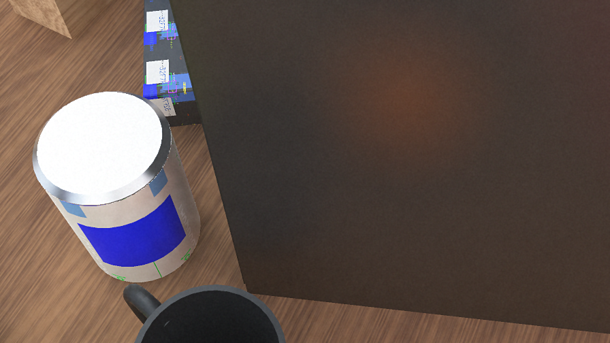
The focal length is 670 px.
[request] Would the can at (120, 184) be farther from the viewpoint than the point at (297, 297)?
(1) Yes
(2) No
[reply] 2
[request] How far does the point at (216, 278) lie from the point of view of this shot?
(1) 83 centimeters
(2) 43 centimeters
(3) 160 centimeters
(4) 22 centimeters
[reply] 2
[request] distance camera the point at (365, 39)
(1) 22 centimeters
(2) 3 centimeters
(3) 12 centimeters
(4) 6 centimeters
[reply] 1
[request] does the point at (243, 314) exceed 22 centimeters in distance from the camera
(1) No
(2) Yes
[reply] 2
